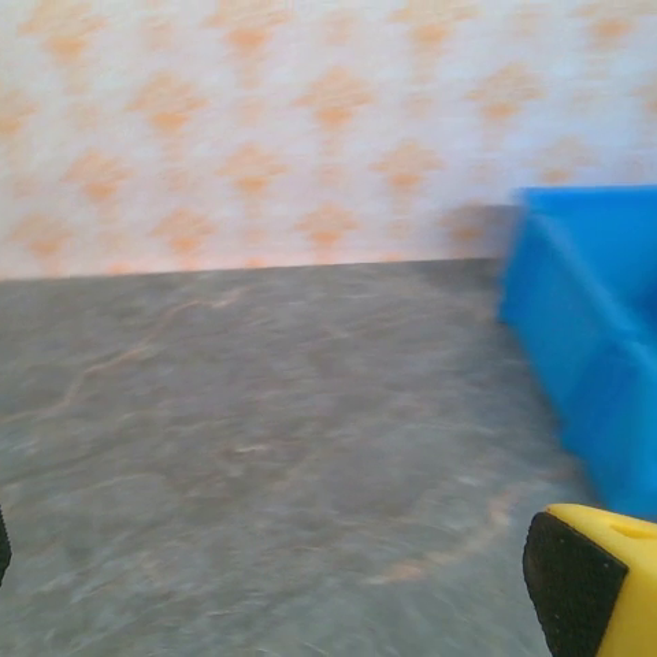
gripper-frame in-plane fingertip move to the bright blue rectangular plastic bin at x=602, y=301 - right: 8 in, then down: 2 in
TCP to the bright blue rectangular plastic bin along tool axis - 9 in
